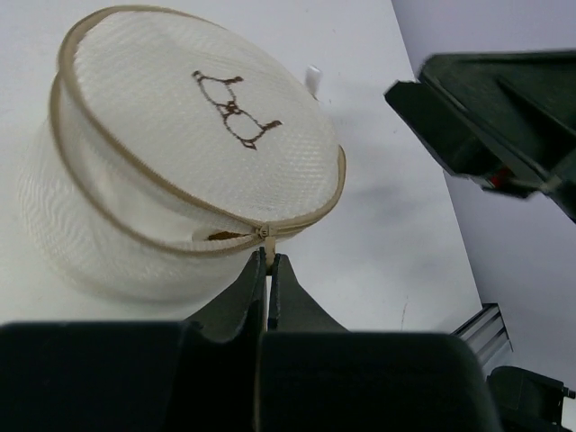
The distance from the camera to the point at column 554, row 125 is 16.0 centimeters.
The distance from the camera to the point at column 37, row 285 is 23.7 centimeters.
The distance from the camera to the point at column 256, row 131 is 20.3 centimeters.
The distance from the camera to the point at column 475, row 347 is 57.5 centimeters.
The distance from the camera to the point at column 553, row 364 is 61.1 centimeters.
